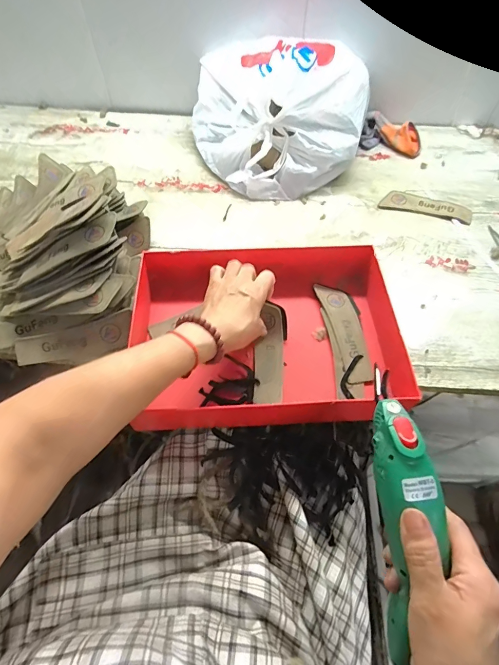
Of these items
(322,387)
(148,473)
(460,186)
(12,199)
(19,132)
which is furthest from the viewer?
(19,132)

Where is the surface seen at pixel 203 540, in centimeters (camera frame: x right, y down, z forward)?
(-5.0, 22.6, 40.6)

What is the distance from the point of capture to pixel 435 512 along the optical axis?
0.898 feet

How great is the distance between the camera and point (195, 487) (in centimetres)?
41.2

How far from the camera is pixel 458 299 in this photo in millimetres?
556

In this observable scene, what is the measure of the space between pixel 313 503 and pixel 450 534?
21.3 cm

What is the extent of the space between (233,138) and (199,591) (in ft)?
2.167

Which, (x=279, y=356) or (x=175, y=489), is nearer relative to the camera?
(x=175, y=489)

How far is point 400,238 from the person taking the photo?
0.626 m

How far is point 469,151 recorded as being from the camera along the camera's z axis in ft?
2.497

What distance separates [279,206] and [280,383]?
1.165ft

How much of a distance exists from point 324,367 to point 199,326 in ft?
0.608

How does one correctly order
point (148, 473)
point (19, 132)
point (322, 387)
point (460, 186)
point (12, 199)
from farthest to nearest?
point (19, 132)
point (460, 186)
point (12, 199)
point (322, 387)
point (148, 473)

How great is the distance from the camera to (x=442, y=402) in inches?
41.71

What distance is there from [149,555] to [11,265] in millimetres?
421

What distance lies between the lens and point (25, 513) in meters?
0.260

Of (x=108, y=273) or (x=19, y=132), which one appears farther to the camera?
(x=19, y=132)

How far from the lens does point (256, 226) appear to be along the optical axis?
0.648 metres

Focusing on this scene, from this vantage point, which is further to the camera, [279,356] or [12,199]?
[12,199]

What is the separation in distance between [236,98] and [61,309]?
1.547ft

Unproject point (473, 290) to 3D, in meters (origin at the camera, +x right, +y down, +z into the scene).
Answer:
(0.341, -0.064, 0.567)

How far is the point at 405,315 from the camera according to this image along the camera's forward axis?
539 mm

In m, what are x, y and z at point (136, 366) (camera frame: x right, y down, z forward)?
(-0.100, 0.030, 0.331)
